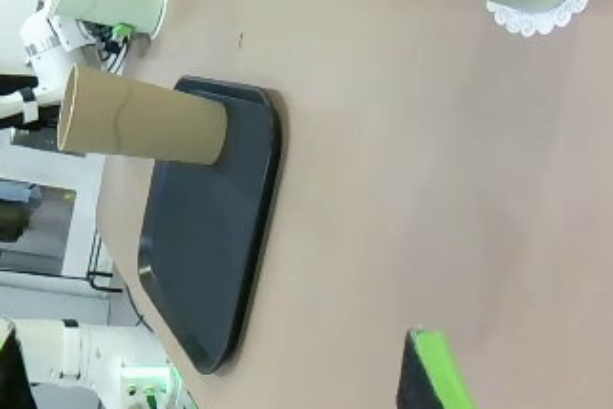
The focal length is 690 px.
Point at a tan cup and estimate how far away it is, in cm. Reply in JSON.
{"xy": [113, 115], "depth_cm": 64.1}
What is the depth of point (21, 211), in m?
4.393
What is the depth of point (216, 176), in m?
0.689
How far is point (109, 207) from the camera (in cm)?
119.0
